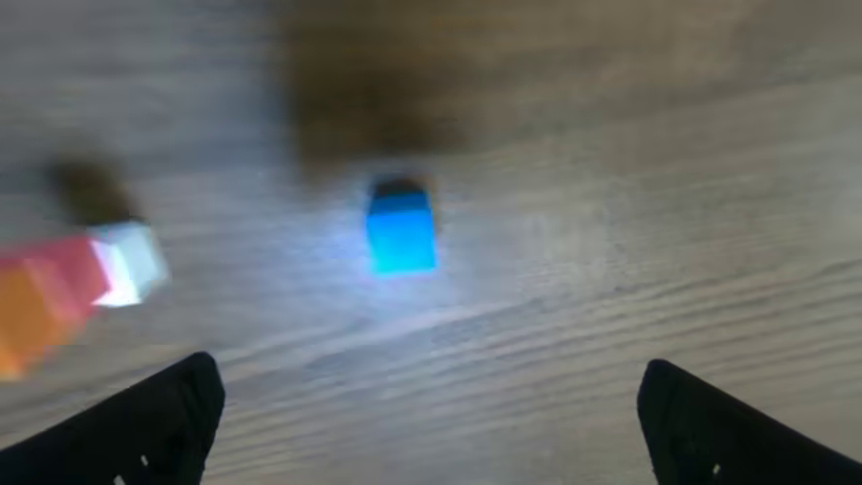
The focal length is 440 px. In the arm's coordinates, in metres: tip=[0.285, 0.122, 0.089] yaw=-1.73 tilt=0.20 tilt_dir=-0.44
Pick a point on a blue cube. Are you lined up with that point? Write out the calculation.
Blue cube: at (400, 233)
Spot straight below the gripper: (421, 264)
Offset right in the picture ≈ -0.008 m
Offset up in the picture ≈ 0.013 m
Picture right, in the arm's axes = (cos(yaw), sin(yaw)) = (cos(-1.73), sin(-1.73)) = (-0.159, -0.987)
Picture up, in the arm's axes = (-sin(yaw), cos(yaw)) = (0.987, -0.159)
Move = offset right × picture right + offset up × picture up = -0.008 × (-0.159, -0.987) + 0.013 × (0.987, -0.159) = (0.014, 0.006) m
Target = tip + move = (0.285, 0.122) + (0.014, 0.006) = (0.299, 0.128) m
Distance to move = √(0.014² + 0.006²) = 0.015 m
Lined up (within 0.02 m)? 0.015 < 0.02, so yes
